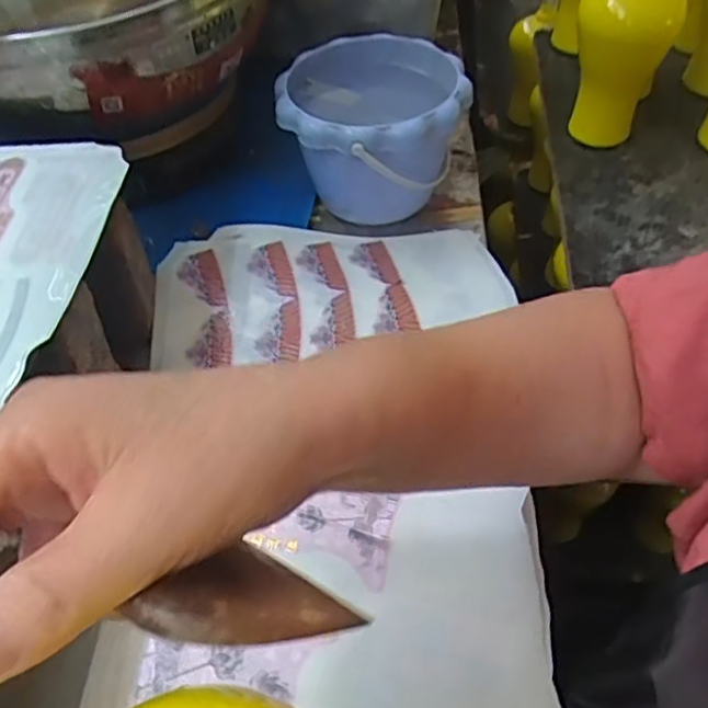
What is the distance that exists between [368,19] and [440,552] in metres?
0.63

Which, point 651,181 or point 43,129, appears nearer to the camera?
point 43,129

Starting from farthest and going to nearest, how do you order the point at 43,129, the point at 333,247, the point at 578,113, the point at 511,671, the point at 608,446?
the point at 578,113
the point at 333,247
the point at 43,129
the point at 511,671
the point at 608,446

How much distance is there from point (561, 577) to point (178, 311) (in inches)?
28.53

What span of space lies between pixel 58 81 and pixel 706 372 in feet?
1.49

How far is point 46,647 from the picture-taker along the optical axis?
0.572 feet

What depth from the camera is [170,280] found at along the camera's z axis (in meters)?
0.58

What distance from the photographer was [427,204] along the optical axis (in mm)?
655

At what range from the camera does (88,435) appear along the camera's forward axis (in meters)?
0.19

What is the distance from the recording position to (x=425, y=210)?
0.65 meters

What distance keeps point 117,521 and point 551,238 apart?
1.06 metres

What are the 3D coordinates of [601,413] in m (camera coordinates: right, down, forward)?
(0.112, 0.027, 0.318)

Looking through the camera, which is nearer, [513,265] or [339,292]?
[339,292]

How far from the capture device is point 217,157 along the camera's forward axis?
2.231 ft

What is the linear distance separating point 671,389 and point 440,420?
110 millimetres

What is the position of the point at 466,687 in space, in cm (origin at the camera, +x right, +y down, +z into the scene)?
(6.0, 17.8, 37.4)

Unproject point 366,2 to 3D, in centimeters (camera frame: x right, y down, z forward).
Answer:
(1.4, -38.6, 77.0)

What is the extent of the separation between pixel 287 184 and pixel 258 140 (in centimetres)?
9.0

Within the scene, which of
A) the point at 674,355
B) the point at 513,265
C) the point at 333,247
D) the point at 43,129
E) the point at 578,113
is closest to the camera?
the point at 674,355

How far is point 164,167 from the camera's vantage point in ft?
2.07

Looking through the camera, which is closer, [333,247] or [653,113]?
[333,247]

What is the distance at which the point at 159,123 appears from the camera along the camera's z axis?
1.886 ft

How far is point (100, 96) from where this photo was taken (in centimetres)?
51.0
